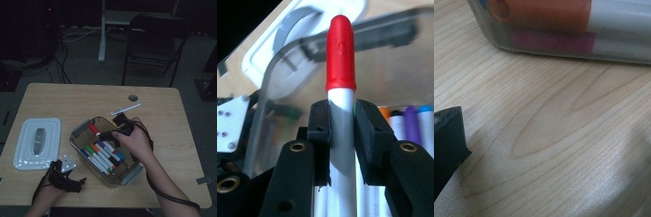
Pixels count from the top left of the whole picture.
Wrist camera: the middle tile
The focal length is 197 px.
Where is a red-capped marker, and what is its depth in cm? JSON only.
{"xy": [340, 58], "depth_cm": 10.7}
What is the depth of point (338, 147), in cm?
9.3
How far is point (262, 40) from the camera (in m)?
0.411
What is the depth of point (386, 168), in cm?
7.3
